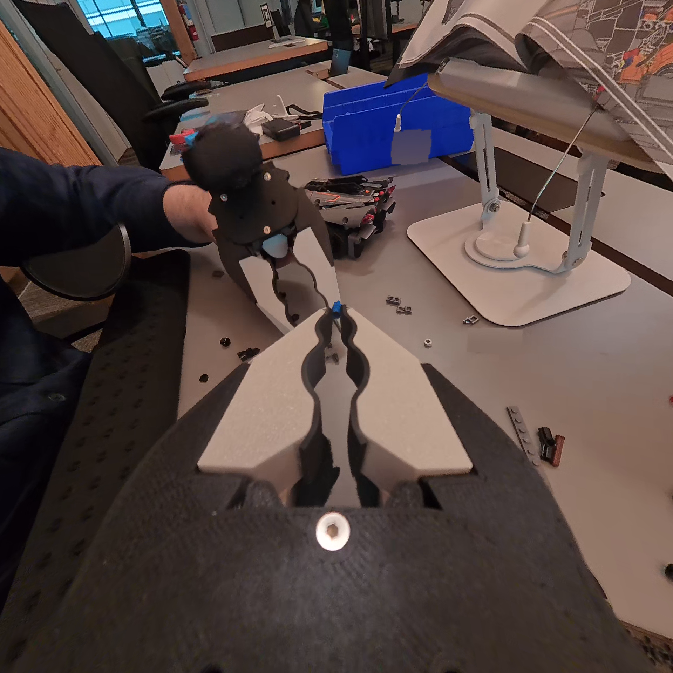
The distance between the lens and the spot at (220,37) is 4506mm.
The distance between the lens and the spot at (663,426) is 210mm.
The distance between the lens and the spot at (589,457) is 204mm.
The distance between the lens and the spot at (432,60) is 304mm.
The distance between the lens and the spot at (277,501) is 57mm.
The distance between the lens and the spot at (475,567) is 45mm.
